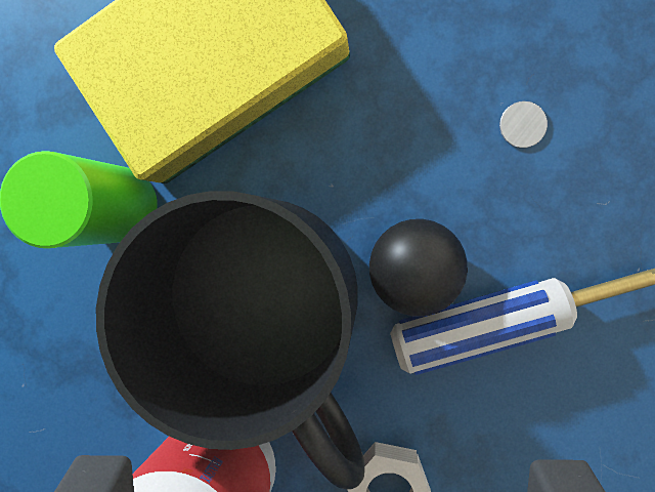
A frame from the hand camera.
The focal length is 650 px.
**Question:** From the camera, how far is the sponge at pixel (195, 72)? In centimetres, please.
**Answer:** The sponge at pixel (195, 72) sits about 25.7 centimetres away.

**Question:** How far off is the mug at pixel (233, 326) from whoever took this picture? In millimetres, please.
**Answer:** About 288 millimetres.

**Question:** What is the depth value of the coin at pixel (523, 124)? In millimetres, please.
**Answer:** Close to 277 millimetres.

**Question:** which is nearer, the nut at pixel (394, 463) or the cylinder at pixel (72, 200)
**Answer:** The cylinder, I think.

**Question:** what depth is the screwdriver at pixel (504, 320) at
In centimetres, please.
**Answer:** Approximately 26.1 centimetres.

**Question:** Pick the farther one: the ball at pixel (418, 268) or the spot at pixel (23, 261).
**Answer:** The spot at pixel (23, 261) is farther.

